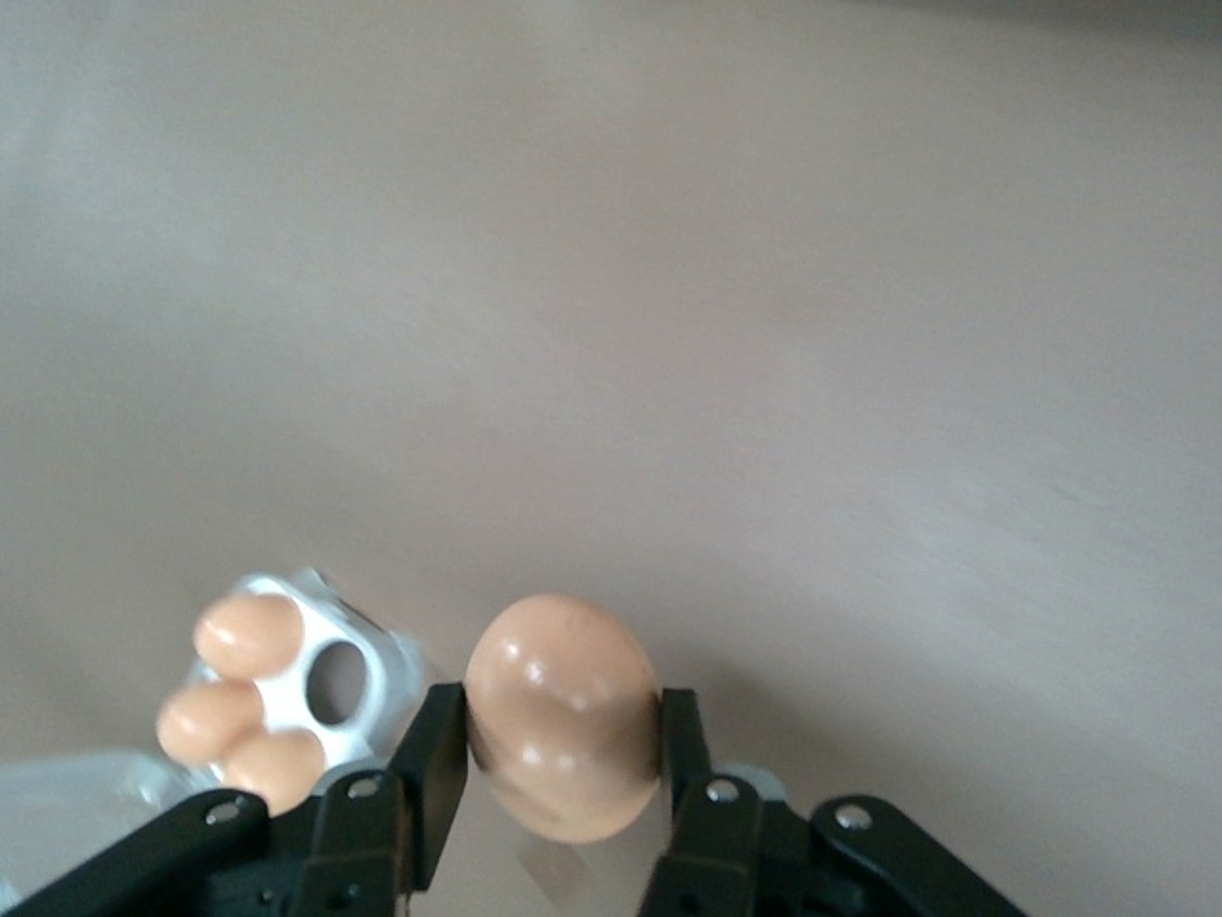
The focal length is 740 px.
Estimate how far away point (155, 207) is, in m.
0.497
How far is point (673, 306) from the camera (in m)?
0.350
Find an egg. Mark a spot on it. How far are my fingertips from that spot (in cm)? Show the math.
Where the fingertips would meet: at (567, 730), depth ≈ 16.4 cm
Egg: at (562, 686), depth ≈ 14.7 cm
Ahead = object depth - fingertip depth = 14.7 - 16.4 = -1.7 cm
Right of the fingertips ≈ 0.0 cm
Down from the fingertips ≈ -1.5 cm
Total distance = √(ahead² + right² + down²) = √((-1.7)² + 0.0² + (-1.5)²) = 2.3 cm
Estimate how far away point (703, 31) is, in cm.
37.5
